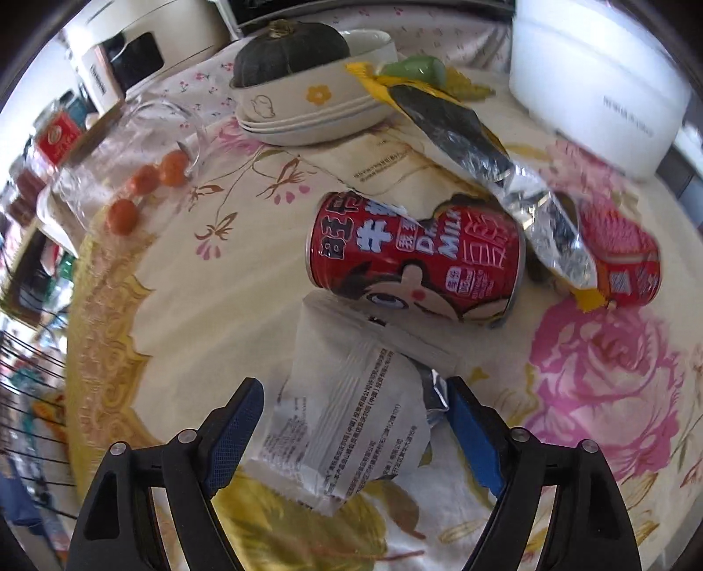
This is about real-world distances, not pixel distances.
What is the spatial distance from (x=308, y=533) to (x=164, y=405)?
112mm

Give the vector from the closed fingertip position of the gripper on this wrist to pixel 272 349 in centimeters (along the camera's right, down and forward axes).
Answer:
(-4.3, -1.5, 0.5)

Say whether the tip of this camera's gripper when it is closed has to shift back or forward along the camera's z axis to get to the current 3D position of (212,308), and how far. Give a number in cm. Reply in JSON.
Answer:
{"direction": "forward", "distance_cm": 2.1}

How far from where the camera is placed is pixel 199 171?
0.713 feet

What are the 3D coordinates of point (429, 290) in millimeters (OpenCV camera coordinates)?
(28, -7, 97)

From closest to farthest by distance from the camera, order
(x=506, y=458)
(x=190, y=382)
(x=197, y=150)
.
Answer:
(x=506, y=458) → (x=190, y=382) → (x=197, y=150)

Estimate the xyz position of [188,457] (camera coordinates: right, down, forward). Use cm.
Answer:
(-4.8, 4.3, 5.9)

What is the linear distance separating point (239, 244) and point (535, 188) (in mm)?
172

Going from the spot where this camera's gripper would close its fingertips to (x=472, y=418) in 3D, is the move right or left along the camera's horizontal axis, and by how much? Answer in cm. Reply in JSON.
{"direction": "right", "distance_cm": 4.0}

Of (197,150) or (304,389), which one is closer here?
(304,389)

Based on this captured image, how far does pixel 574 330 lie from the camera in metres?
0.11

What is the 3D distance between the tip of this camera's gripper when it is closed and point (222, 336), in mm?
80

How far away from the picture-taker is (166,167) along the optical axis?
0.19 meters

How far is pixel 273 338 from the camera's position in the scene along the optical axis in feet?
0.45

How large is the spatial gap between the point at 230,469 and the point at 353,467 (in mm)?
47

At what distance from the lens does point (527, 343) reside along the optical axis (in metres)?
0.12

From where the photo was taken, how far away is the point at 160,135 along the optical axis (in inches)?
9.21

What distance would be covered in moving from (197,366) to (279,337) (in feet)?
0.18

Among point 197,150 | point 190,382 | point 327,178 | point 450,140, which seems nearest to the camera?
point 450,140

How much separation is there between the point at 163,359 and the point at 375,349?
5.39 inches

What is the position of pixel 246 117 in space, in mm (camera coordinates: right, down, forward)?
(-90, -163, 174)

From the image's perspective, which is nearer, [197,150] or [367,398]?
[367,398]

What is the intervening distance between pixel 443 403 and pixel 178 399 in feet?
0.48

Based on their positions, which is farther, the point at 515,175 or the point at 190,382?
the point at 190,382

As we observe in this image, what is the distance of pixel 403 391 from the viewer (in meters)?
0.10

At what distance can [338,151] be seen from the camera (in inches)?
4.17

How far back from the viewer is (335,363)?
4.20 inches
